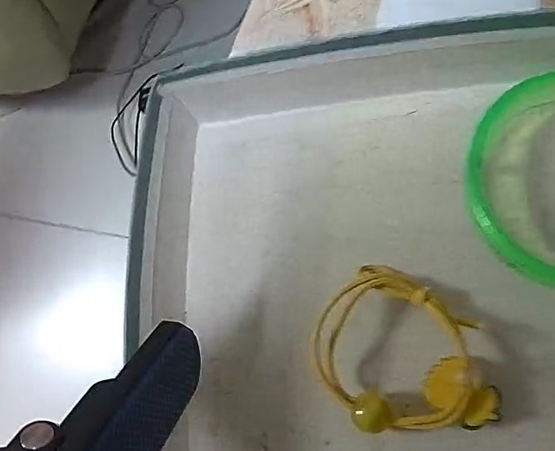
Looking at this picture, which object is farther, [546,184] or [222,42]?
[222,42]

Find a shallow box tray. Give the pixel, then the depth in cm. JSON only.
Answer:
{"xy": [207, 210], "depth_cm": 20.2}

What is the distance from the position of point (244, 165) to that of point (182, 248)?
0.133 feet

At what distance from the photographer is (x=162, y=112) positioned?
188 millimetres

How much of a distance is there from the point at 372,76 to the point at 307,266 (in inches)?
2.83

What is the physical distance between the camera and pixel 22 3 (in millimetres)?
717

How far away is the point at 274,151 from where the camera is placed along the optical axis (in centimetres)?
19.8

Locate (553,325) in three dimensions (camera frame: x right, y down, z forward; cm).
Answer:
(8.5, 3.4, 14.3)

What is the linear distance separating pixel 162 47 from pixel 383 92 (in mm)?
948

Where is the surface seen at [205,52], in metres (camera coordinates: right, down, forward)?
(-0.155, -0.335, 0.982)

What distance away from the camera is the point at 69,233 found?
3.285 ft

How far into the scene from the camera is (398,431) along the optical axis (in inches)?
6.01

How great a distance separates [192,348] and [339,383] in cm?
6.2

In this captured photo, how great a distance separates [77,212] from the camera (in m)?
1.005

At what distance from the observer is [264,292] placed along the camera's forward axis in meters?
0.185

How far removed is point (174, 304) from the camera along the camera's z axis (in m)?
0.188

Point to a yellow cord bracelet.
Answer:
(407,360)

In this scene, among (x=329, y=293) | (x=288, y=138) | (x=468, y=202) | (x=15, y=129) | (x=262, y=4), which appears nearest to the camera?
(x=468, y=202)

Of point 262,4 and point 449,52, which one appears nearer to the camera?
point 449,52
